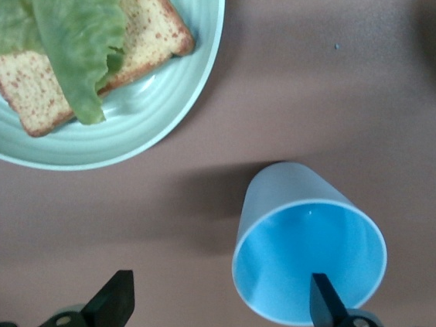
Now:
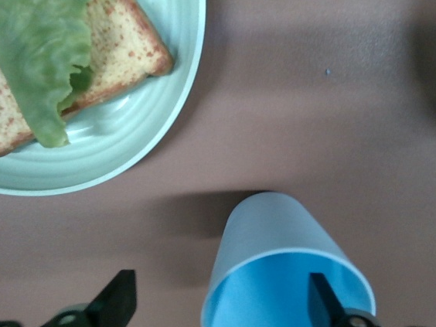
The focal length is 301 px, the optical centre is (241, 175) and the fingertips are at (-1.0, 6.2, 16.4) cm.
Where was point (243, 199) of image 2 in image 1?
[261, 170]
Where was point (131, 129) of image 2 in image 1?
[157, 107]
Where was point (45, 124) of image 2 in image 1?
[84, 102]
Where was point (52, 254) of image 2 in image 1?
[87, 228]
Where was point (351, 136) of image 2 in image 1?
[360, 107]
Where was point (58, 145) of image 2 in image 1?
[95, 122]
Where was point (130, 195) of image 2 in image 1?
[156, 169]
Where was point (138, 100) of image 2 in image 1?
[163, 80]
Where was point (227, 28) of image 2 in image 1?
[244, 9]
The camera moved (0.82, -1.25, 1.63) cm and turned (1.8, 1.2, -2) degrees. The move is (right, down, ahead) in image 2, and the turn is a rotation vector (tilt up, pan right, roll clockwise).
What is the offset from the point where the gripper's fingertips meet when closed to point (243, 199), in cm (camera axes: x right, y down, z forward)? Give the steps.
In image 1: (261, 170)
Lens distortion: small
Corrected for the turn = (261, 170) rotated by (-1.8, -1.2, 2) degrees = (255, 180)
Parallax in y = 180 − 199 = -19 px
Pixels from centre = 180 − 175 = 5 px
Depth = (focal length × move down − pixels from centre × move ahead) ÷ parallax = (301 × (-1.25) − 5 × 1.63) ÷ (-19) = (-376.25 − 8.15) ÷ (-19) = -384.4 ÷ (-19) = 20.2 cm
Right of the camera = (x − centre x) × depth ÷ focal length = (243 − 241) × 20.2 ÷ 301 = 0.1 cm
Down from the camera = (y − centre y) × depth ÷ focal length = (199 − 175) × 20.2 ÷ 301 = 1.6 cm
From the fingertips = (right, down, depth) − fingertips = (0.1, 1.6, 20.2) − (-1.0, 6.2, 16.4) = (1.1, -4.6, 3.8) cm
Would closing now pinch that exact spot? no
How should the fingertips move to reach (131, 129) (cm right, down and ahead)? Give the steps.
In image 1: (157, 107)
Lens distortion: small
Corrected for the turn = (157, 107) rotated by (-1.8, -1.2, 2) degrees = (153, 114)
Parallax in x = 153 − 131 = 22 px
Pixels from centre = 153 − 241 = -88 px
Depth = (focal length × move right − pixels from centre × move ahead) ÷ parallax = (301 × 0.82 − (-88) × 1.63) ÷ 22 = (246.82 − (-143.44)) ÷ 22 = 390.26 ÷ 22 = 17.7 cm
Right of the camera = (x − centre x) × depth ÷ focal length = (131 − 241) × 17.7 ÷ 301 = -6.5 cm
Down from the camera = (y − centre y) × depth ÷ focal length = (129 − 175) × 17.7 ÷ 301 = -2.7 cm
From the fingertips = (right, down, depth) − fingertips = (-6.5, -2.7, 17.7) − (-1.0, 6.2, 16.4) = (-5.5, -8.9, 1.3) cm
Would closing now pinch that exact spot? no
